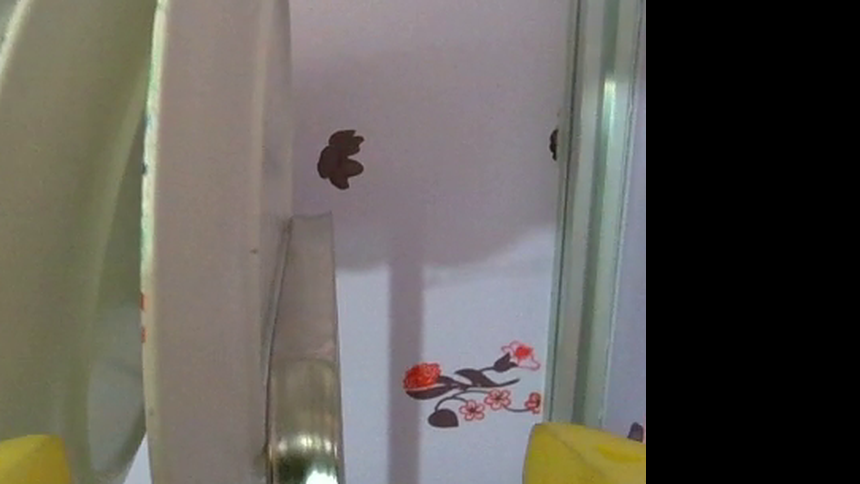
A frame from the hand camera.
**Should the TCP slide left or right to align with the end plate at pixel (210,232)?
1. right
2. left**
2. left

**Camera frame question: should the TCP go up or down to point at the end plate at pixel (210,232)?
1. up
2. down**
1. up

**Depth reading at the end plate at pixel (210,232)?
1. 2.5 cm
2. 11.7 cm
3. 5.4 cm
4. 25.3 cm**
2. 11.7 cm

